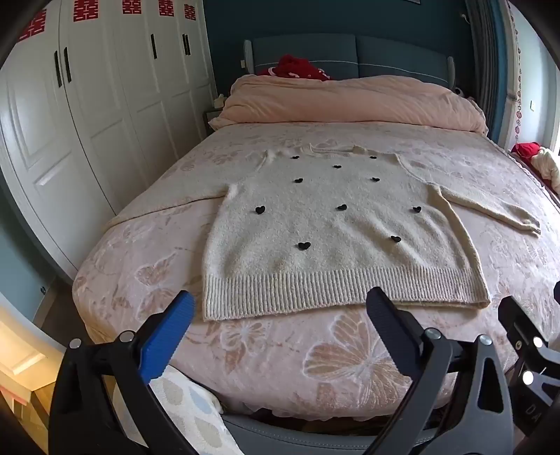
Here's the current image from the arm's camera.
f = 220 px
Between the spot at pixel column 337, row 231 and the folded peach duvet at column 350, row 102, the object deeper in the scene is the folded peach duvet at column 350, row 102.
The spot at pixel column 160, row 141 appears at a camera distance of 1245 mm.
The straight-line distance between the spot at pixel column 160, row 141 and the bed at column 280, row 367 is 1522 mm.
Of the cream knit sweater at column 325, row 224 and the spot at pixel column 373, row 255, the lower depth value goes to the spot at pixel column 373, row 255.
